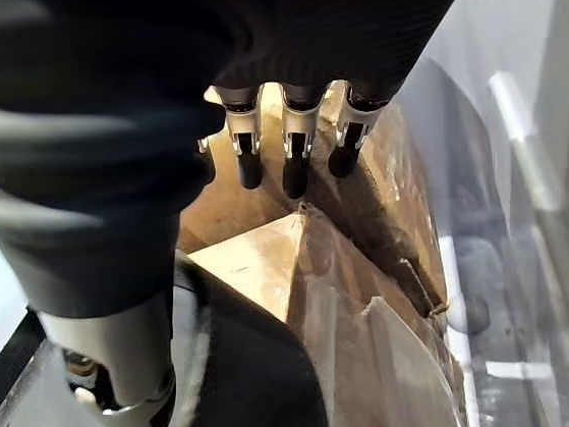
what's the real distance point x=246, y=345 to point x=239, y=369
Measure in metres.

I get 0.006 metres.

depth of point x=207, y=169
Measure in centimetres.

I'd estimate 6.3 centimetres.

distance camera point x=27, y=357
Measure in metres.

The depth is 0.156 metres.

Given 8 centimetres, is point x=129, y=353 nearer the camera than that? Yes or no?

Yes.

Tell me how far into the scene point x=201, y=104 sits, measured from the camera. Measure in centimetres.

I'd estimate 5.5 centimetres.

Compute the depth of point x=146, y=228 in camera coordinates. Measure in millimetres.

52 millimetres from the camera.

